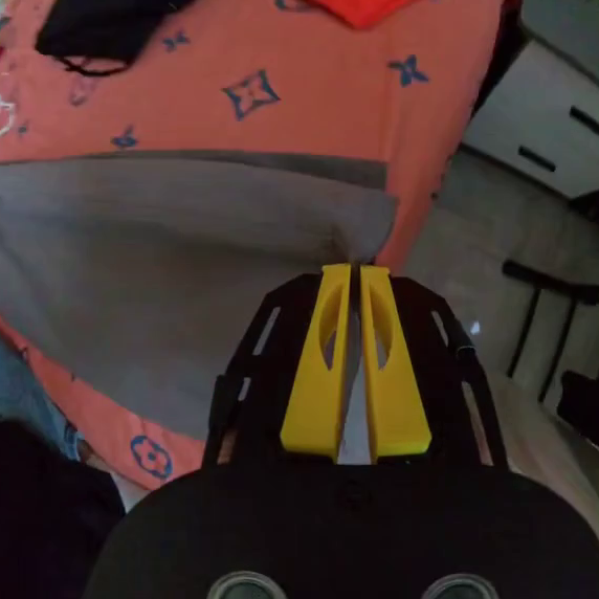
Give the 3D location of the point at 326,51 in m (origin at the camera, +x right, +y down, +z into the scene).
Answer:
(0.024, -0.326, 0.300)

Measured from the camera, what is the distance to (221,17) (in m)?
0.325

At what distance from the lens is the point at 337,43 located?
0.295 meters

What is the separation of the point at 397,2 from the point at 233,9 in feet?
0.857

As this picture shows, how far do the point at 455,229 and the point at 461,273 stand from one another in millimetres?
159

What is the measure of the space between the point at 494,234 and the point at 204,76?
1.010 m

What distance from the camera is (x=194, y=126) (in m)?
0.344

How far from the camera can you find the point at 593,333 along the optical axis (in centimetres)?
79.9

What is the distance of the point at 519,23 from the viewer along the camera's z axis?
10.33 inches

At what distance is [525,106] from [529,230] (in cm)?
54.6

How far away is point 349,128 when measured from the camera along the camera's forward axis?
0.995 ft

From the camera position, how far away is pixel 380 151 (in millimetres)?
297

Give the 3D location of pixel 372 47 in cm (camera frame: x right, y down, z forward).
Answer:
(8.5, -33.0, 28.6)

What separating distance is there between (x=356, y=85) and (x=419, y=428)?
0.380m

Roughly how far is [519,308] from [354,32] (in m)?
1.026

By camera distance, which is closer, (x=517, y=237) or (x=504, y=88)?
(x=504, y=88)

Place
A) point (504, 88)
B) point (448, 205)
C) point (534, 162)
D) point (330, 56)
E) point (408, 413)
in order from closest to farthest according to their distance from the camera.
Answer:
point (408, 413) → point (330, 56) → point (504, 88) → point (534, 162) → point (448, 205)

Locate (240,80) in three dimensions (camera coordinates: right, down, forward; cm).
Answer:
(-9.2, -29.3, 32.8)

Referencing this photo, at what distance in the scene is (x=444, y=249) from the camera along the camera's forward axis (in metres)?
0.921

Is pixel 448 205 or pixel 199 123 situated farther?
pixel 448 205

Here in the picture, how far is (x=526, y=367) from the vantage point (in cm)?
86.1

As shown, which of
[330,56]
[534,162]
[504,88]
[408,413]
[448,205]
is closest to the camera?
[408,413]

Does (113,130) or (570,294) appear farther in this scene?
(570,294)
